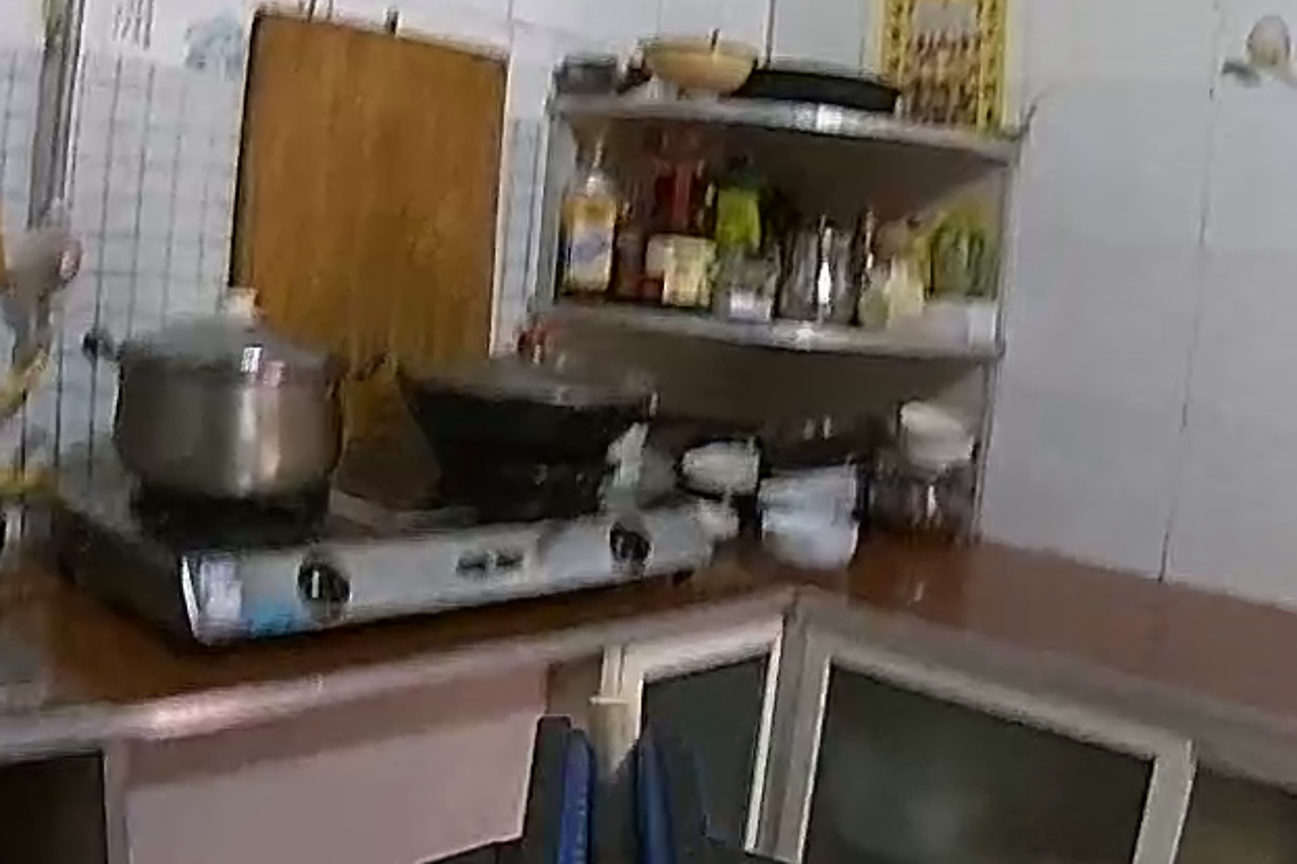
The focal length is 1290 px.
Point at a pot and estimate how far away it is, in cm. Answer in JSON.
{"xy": [221, 407], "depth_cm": 121.4}
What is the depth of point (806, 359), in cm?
211.6
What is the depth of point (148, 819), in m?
1.03
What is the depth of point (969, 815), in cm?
144.4
